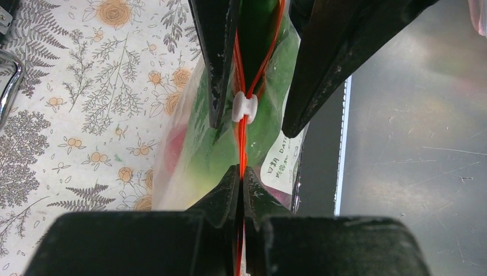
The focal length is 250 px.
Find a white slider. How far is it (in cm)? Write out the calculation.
Location: (243, 107)
Endpoints: (232, 105), (257, 109)
Apparent size = sqrt((257 - 232)^2 + (109 - 105)^2) = 25 px
Actual size: about 1.3 cm
Depth = focal length * actual size / apparent size = 250 * 1.3 / 25 = 13.0 cm
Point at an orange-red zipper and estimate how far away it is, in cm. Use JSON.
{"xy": [241, 144], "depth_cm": 13.0}
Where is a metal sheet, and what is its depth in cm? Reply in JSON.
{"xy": [413, 144], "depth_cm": 39.3}
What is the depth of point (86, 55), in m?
0.340
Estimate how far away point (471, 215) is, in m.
0.384
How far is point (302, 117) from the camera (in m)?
0.117
